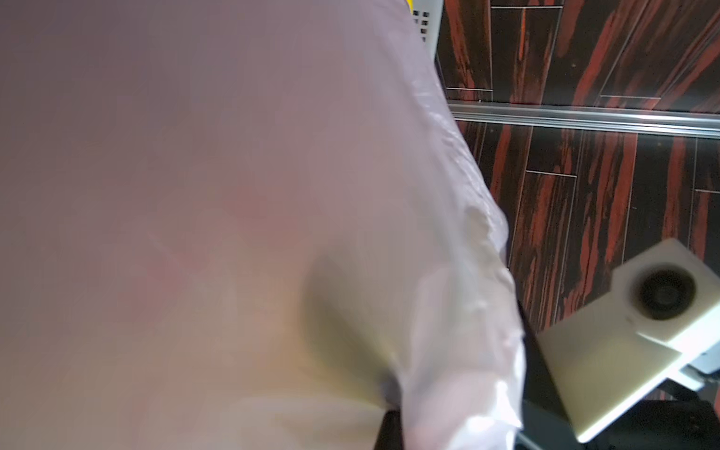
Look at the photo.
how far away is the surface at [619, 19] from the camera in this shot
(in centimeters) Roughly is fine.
46 cm
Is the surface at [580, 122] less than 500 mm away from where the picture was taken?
No
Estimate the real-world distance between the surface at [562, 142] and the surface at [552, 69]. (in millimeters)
172 mm
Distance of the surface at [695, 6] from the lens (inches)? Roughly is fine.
16 in
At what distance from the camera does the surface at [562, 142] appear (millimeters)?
695 mm
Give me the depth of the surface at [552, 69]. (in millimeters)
596 mm
